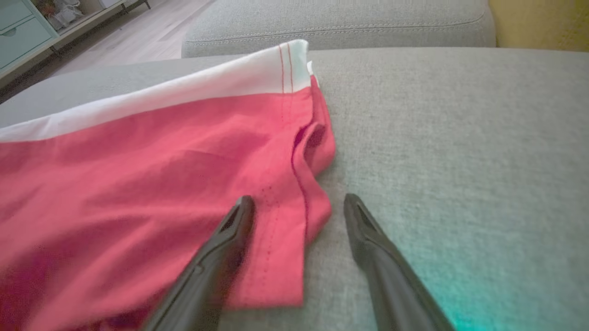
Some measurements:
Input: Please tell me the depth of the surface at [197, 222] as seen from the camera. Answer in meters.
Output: Around 0.099 m.
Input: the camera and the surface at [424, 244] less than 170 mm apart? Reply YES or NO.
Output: YES
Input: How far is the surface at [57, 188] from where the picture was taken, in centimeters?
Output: Somewhere near 12.1 cm.
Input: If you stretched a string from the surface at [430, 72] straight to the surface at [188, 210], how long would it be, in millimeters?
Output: They're about 180 mm apart.
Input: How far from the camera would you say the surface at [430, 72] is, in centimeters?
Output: Around 15.8 cm.
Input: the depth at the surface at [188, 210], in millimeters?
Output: 104 mm or so.
